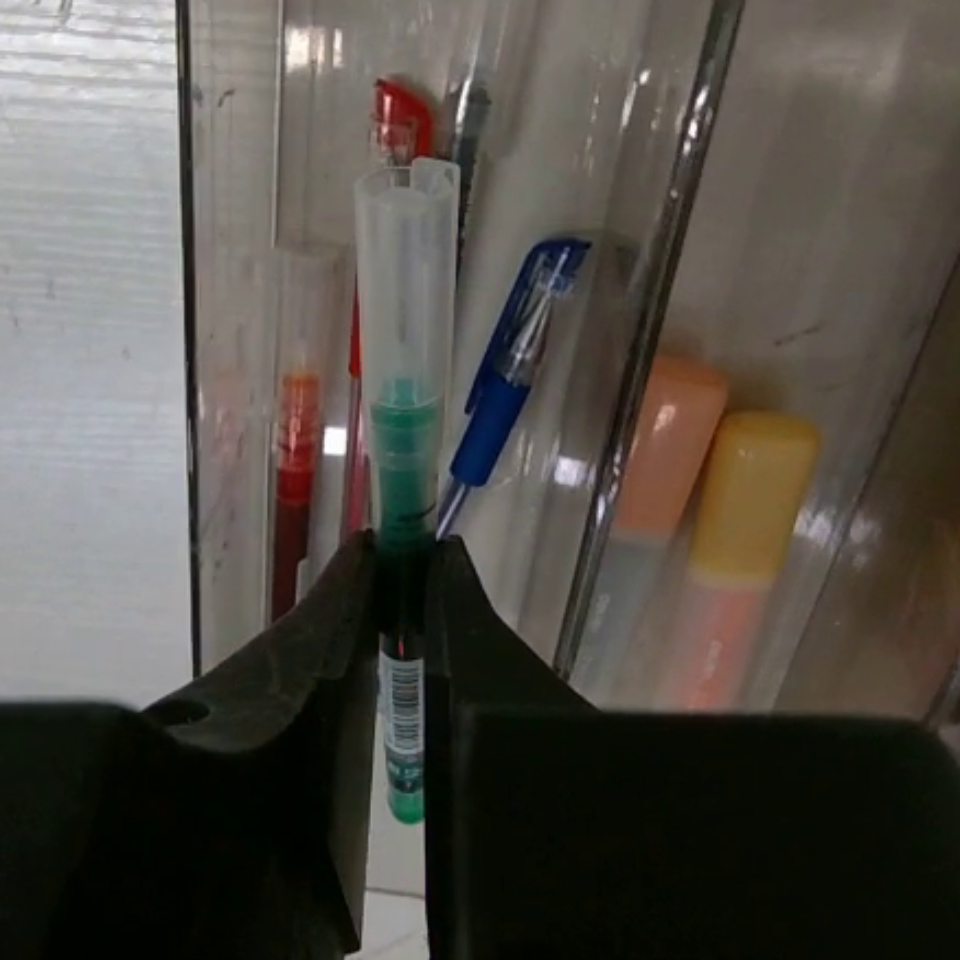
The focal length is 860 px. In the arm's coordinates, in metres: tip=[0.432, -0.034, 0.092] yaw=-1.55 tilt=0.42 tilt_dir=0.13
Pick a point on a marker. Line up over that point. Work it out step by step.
Marker: pixel (408, 207)
Going straight down, the gripper lands at: (406, 553)
Gap right in the image ~ 0.003 m
Gap up in the image ~ 0.061 m
Image right, in the arm's axes = (cos(yaw), sin(yaw)) = (cos(-1.55), sin(-1.55)) = (0.021, -1.000)
Image up, in the arm's axes = (-sin(yaw), cos(yaw)) = (1.000, 0.021)
Move = gap right * image right + gap up * image up = 0.003 * (0.021, -1.000) + 0.061 * (1.000, 0.021) = (0.061, -0.002) m
Goal = tip + move = (0.432, -0.034) + (0.061, -0.002) = (0.493, -0.036) m
Length of the move = sqrt(0.061**2 + (-0.002)**2) = 0.061 m
Lined up to begin with (within 0.02 m)? 0.061 >= 0.02, so no
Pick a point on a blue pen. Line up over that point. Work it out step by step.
Blue pen: pixel (516, 349)
Going straight down, the gripper lands at: (406, 553)
Gap right in the image ~ 0.019 m
Gap up in the image ~ 0.015 m
Image right, in the arm's axes = (cos(yaw), sin(yaw)) = (cos(-1.55), sin(-1.55)) = (0.021, -1.000)
Image up, in the arm's axes = (-sin(yaw), cos(yaw)) = (1.000, 0.021)
Move = gap right * image right + gap up * image up = 0.019 * (0.021, -1.000) + 0.015 * (1.000, 0.021) = (0.015, -0.019) m
Goal = tip + move = (0.432, -0.034) + (0.015, -0.019) = (0.447, -0.053) m
Length of the move = sqrt(0.015**2 + (-0.019)**2) = 0.024 m
Lined up to begin with (within 0.02 m)? 0.024 >= 0.02, so no
